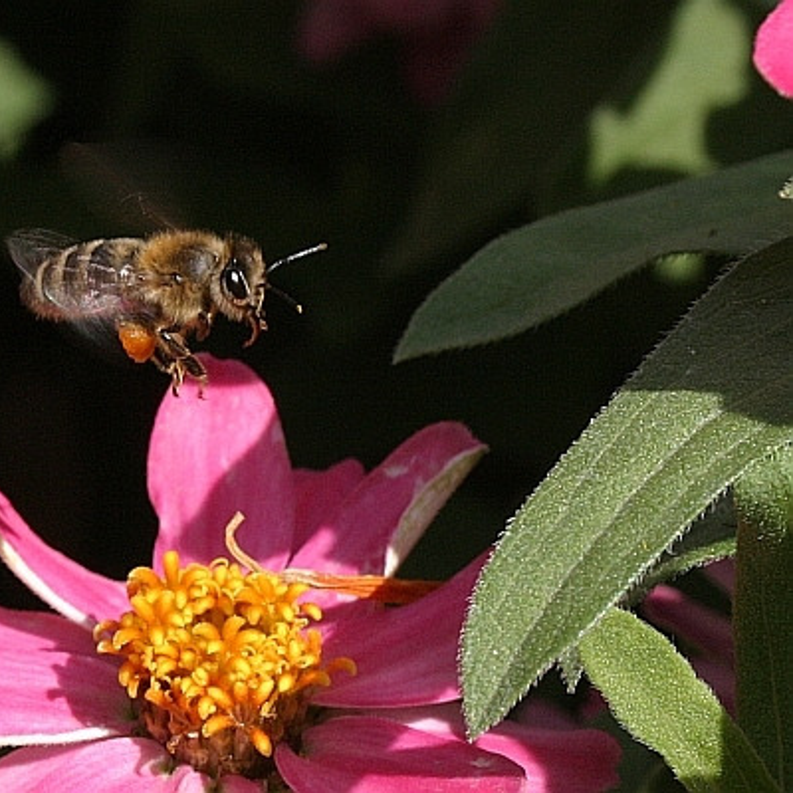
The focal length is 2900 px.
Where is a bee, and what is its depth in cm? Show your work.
Position in the image: (151, 290)
Endpoints: (24, 278), (290, 302)
Apparent span = sqrt((290 - 24)^2 + (302 - 278)^2) = 267 px
Actual span ≈ 1.5 cm
Depth = focal length * actual span / apparent span = 2900 * 1.5 / 267 = 16.3 cm
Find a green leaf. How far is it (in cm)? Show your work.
Position in the image: (637, 480)
Endpoints: (466, 714), (792, 238)
Apparent span = sqrt((792 - 466)^2 + (714 - 238)^2) = 577 px
Actual span ≈ 2.4 cm
Depth = focal length * actual span / apparent span = 2900 * 2.4 / 577 = 12.1 cm
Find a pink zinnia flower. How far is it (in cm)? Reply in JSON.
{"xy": [215, 633], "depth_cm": 14.0}
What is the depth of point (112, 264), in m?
0.160
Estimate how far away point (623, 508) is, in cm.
12.1
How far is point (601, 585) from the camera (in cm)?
11.9
